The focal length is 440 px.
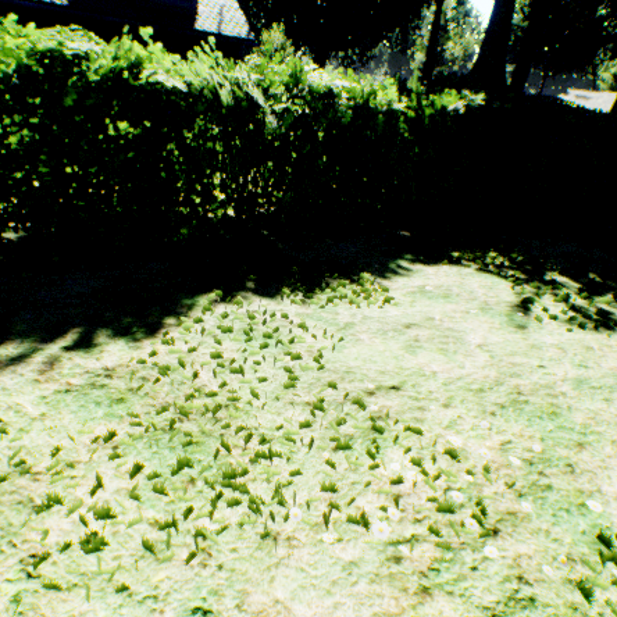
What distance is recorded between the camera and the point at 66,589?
2001mm

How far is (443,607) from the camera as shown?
209 centimetres

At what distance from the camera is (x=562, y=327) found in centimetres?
523

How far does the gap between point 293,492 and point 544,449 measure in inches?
73.8

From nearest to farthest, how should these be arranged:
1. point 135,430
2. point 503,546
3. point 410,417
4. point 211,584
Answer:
point 211,584 → point 503,546 → point 135,430 → point 410,417

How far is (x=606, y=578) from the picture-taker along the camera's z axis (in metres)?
2.43

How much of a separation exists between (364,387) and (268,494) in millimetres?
1265

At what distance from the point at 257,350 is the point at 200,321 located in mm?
676

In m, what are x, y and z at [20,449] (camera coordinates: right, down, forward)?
(-1.81, 0.89, 2.61)

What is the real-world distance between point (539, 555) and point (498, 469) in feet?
1.95

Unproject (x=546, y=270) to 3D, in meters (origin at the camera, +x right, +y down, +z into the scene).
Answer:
(3.60, -0.56, 7.18)

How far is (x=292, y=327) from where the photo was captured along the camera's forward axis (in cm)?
434

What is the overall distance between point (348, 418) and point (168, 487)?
1322 millimetres

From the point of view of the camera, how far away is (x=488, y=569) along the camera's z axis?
2331mm

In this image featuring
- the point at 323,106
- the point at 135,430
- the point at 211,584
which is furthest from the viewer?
the point at 323,106

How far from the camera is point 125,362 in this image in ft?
11.5

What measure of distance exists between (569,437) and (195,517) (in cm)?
274

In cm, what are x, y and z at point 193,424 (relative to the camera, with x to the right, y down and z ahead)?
(-83, 83, 308)

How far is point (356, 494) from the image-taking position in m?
2.68

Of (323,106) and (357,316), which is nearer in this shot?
(357,316)

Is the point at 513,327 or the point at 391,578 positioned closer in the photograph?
the point at 391,578

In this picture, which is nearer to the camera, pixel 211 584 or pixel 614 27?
pixel 211 584

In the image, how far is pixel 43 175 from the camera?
4420 mm
